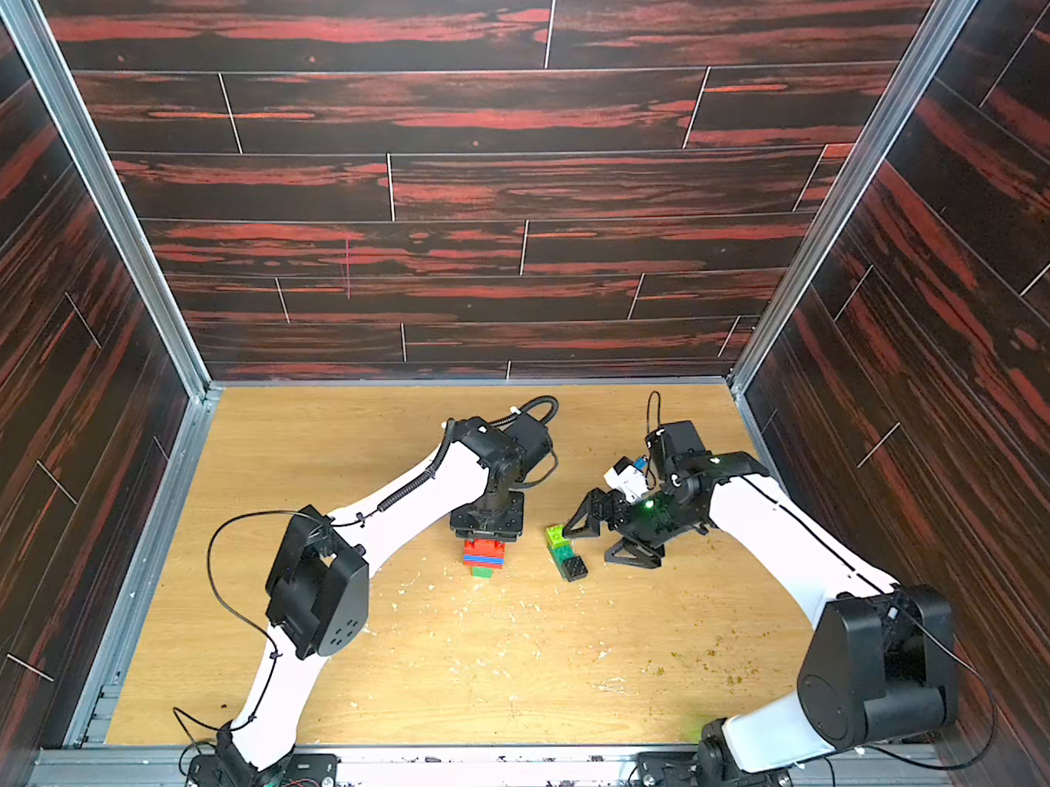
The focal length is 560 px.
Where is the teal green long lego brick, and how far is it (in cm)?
(559, 553), 95.1 cm
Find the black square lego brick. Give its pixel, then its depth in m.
(574, 567), 0.913 m
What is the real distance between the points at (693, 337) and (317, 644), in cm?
99.5
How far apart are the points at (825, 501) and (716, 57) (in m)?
0.732
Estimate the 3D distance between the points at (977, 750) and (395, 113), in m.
1.151
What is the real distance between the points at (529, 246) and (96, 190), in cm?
71.0
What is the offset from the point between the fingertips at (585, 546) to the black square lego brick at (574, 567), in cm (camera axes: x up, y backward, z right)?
-4.9, -7.3, 0.1
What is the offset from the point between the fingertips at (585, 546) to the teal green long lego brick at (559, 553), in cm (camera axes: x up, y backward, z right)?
-3.4, -11.0, -1.6
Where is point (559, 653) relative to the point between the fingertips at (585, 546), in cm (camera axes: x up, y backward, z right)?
-17.0, -2.4, -3.4
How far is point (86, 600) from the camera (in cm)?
88.3
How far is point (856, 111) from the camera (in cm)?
82.7
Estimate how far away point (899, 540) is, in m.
0.822
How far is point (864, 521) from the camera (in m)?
0.885
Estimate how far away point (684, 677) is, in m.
0.846
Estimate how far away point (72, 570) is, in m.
0.848
